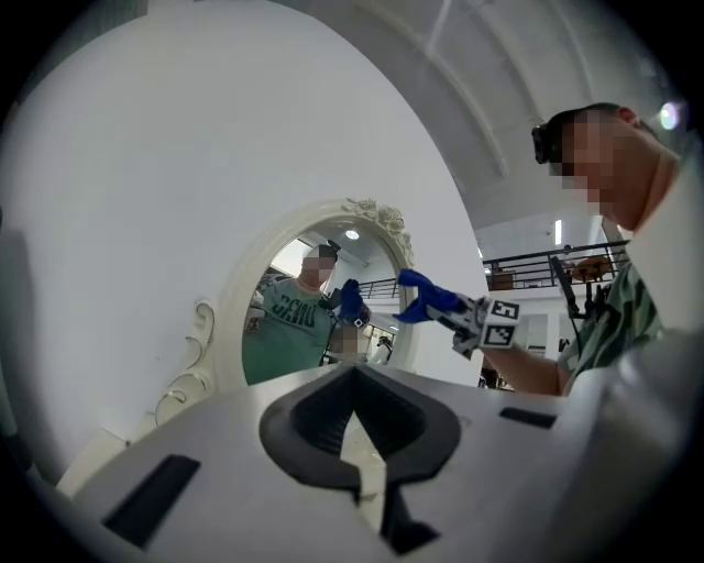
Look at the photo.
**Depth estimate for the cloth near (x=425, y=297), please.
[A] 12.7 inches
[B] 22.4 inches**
[A]

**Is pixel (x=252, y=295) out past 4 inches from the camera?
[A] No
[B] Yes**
[B]

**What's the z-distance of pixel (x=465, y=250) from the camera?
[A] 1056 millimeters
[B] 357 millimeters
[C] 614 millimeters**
[A]

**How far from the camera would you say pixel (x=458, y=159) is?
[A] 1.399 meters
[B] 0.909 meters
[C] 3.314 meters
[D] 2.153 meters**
[C]

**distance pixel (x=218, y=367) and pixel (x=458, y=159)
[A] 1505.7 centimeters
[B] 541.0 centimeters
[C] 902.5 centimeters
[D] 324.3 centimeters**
[B]

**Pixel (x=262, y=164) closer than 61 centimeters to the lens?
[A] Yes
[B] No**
[A]

